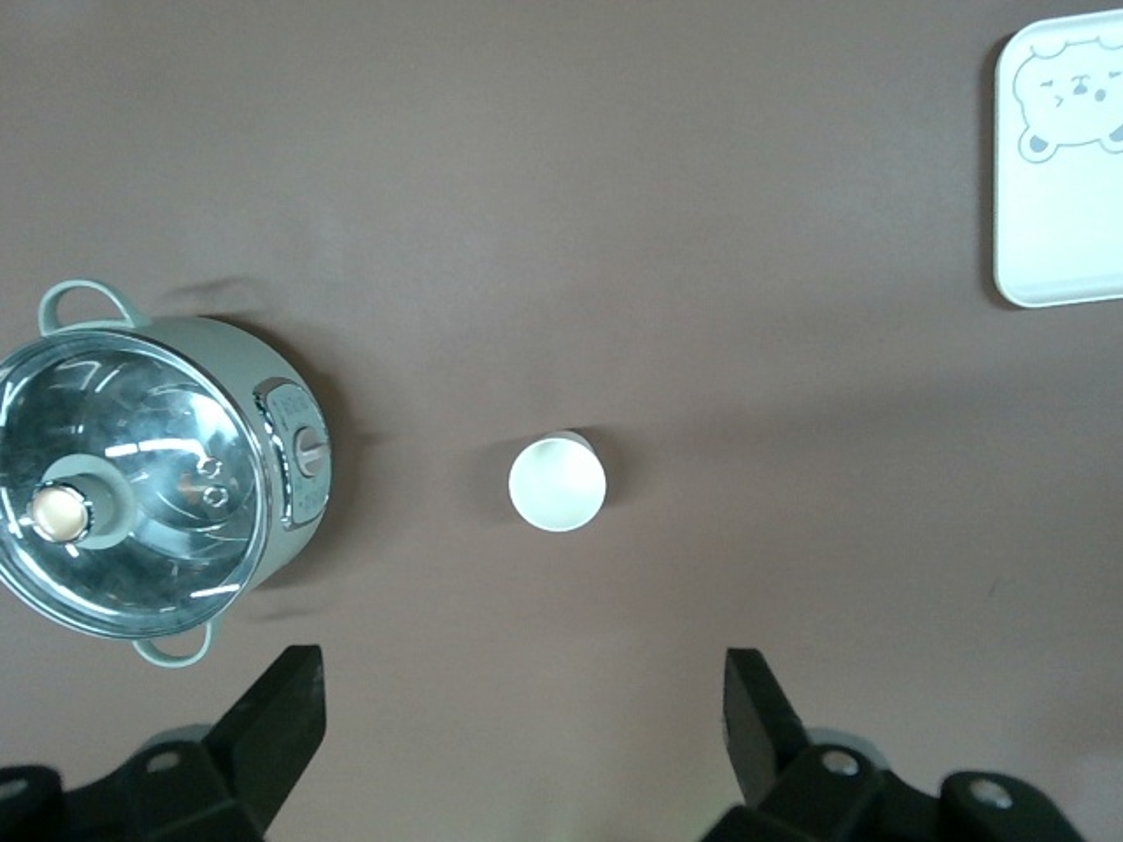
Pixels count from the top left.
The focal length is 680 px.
Hit the cream bear-print tray near (x=1058, y=79) from its left side, as seen in the image: would it move toward the picture's middle?
No.

Should a rope on the pot near (x=165, y=451) be pulled rightwards to centre it in the frame?
Yes.

